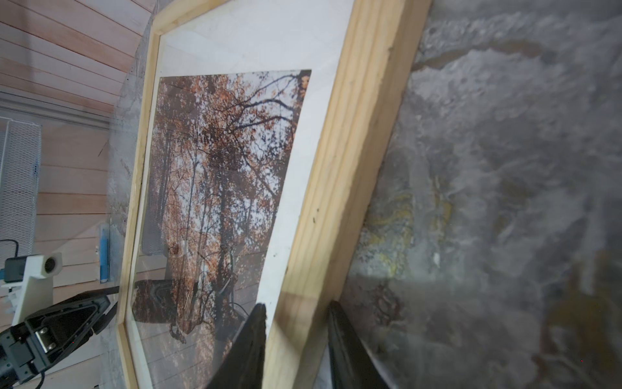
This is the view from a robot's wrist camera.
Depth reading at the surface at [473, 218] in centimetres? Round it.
7 cm.
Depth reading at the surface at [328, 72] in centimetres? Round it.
10 cm.
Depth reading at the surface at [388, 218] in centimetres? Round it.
9 cm.
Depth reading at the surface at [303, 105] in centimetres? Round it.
11 cm.
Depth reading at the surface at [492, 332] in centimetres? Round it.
6 cm.
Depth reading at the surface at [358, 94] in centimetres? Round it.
8 cm.
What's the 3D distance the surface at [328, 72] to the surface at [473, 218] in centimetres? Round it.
8 cm.
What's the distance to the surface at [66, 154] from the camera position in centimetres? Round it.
63 cm.
